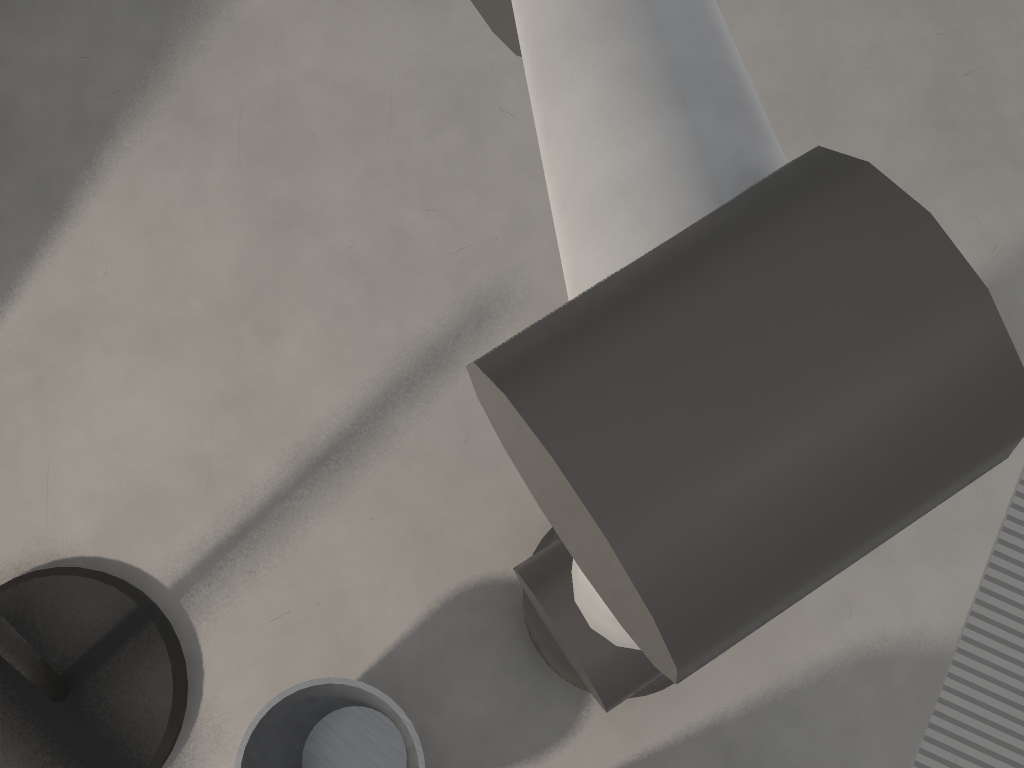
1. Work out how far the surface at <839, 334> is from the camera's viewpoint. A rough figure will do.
The depth is 241 millimeters.
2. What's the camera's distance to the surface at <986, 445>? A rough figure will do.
Roughly 256 millimeters from the viewpoint.
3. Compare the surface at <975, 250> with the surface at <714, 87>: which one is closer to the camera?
The surface at <714, 87> is closer to the camera.
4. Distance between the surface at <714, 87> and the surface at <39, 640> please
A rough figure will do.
535 millimeters or so.
